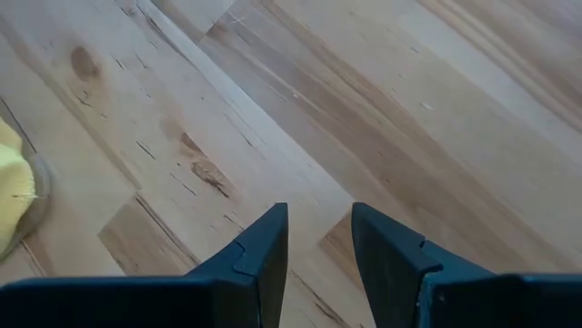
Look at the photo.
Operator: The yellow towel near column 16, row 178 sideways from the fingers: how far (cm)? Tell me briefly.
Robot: 18.3 cm left, more or less.
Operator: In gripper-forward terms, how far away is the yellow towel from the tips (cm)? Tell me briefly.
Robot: It's 7.0 cm.
